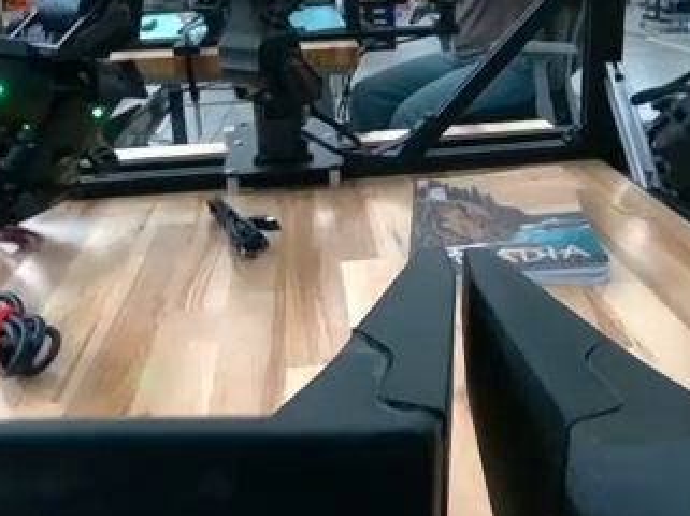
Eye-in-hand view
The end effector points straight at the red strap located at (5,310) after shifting 27.7 centimetres to the left and 19.2 centimetres down.
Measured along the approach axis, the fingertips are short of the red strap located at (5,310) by 29.6 centimetres.
